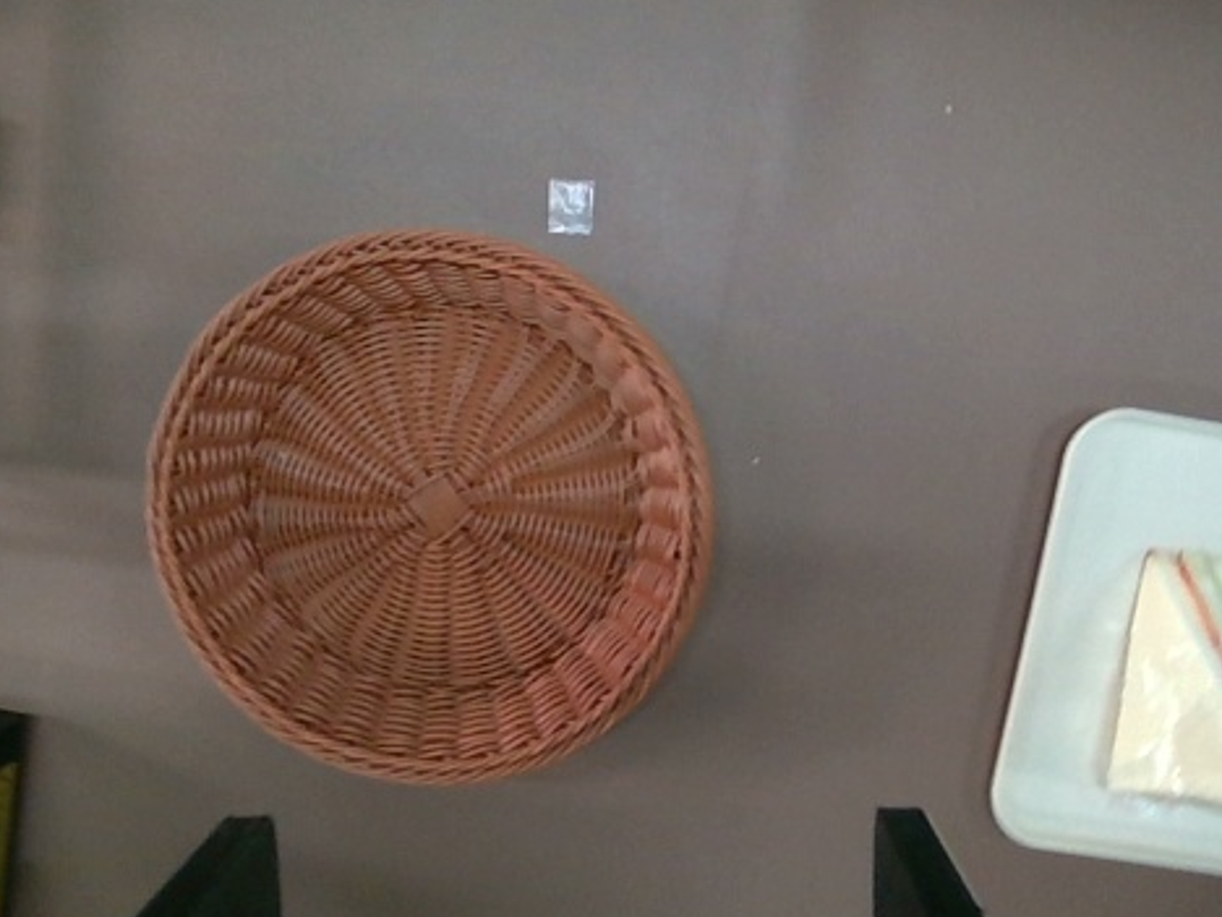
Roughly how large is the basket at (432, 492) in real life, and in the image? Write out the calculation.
True span: about 29.3 cm
Edge pixels: (150, 506), (711, 506)
Apparent span = 711 - 150 = 561 px
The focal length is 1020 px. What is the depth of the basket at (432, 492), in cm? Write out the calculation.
Depth = focal length * true span / apparent span = 1020 * 29.3 / 561 = 53.3 cm
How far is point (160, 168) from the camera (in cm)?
56.2
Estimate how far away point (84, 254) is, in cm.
56.7
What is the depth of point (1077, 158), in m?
0.57
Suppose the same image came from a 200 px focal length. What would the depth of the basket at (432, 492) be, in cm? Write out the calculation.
Depth = focal length * true span / apparent span = 200 * 29.3 / 561 = 10.4 cm
